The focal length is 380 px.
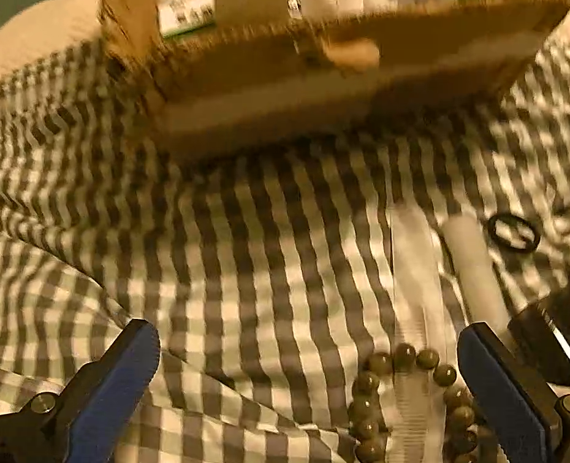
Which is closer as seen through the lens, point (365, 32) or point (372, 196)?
point (365, 32)

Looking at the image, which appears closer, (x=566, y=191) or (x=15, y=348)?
(x=15, y=348)

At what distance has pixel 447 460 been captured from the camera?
140mm

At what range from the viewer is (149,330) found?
10.4 cm

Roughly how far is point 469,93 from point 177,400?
26.1 centimetres

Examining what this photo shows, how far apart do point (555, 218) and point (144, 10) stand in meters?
0.29

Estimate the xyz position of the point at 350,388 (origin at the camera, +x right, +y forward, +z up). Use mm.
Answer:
(30, 168, -75)

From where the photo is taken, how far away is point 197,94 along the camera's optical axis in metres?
0.15

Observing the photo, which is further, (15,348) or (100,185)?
(100,185)

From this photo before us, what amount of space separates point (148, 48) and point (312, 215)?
0.13 metres

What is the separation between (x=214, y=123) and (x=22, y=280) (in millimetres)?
152

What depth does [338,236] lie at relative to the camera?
20.8 cm

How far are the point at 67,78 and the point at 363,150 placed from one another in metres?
0.26

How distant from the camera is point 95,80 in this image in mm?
265

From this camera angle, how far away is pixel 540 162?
0.719ft

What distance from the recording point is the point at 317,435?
15.0cm

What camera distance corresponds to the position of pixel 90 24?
0.29m

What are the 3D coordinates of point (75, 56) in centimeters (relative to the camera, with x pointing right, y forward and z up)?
(-18.9, 27.2, 15.3)

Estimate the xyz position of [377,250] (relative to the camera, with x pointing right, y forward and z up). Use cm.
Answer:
(5.1, 20.3, -1.1)

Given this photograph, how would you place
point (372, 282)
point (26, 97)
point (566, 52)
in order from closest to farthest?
point (372, 282)
point (566, 52)
point (26, 97)

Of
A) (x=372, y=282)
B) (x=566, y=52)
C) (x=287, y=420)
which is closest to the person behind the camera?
(x=287, y=420)

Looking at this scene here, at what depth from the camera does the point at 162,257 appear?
0.21 m

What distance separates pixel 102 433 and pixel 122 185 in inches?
7.90
